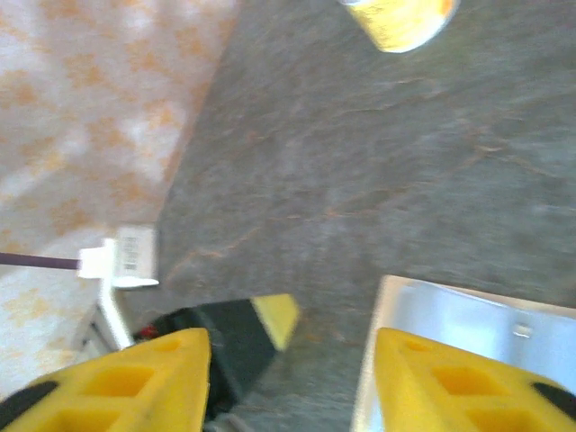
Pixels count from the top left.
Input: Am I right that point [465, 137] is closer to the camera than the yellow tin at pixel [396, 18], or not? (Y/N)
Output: Y
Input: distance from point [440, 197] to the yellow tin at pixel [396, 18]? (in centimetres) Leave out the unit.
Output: 14.8
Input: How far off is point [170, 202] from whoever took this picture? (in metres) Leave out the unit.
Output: 0.525
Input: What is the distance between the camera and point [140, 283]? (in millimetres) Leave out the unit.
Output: 214
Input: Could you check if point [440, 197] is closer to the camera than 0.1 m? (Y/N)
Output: N
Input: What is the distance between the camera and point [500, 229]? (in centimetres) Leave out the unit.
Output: 20.3
